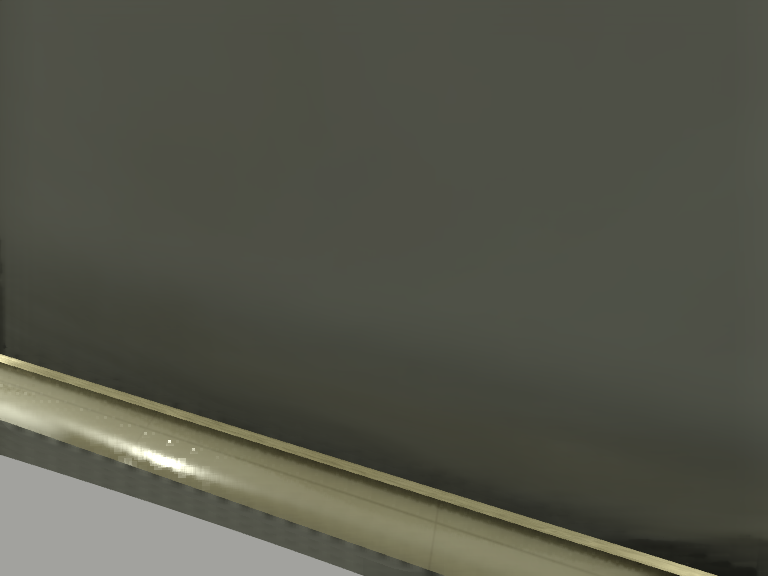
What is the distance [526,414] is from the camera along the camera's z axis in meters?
0.233

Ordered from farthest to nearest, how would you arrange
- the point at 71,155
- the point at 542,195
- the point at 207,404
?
1. the point at 207,404
2. the point at 71,155
3. the point at 542,195

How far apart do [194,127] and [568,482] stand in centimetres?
40.3

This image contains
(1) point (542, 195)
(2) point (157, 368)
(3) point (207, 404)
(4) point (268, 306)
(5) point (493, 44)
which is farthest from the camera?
(3) point (207, 404)

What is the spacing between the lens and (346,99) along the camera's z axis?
10.0 cm

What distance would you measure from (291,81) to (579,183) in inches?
3.58

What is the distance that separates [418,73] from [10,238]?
0.313 m

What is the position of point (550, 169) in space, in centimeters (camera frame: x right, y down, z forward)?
(4.9, -3.5, 10.0)

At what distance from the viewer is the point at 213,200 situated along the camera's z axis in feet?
0.493

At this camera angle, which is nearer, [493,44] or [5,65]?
[493,44]

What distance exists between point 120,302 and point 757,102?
1.201 ft

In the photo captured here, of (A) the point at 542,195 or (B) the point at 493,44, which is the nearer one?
(B) the point at 493,44

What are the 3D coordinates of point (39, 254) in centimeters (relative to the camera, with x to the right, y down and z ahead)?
(-25.2, -2.5, 24.7)

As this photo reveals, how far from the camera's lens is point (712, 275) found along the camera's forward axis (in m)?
0.112

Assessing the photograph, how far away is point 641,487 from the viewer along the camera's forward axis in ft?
0.926

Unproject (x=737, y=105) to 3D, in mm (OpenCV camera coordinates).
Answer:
(81, -42, 77)

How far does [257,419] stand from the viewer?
49.1 centimetres

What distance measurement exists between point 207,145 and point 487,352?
0.536 ft

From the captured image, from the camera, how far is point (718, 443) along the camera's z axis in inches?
7.64

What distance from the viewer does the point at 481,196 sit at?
113mm

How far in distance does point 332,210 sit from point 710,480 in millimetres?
315

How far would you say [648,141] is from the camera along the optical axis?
87 millimetres

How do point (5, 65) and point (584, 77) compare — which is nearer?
point (584, 77)
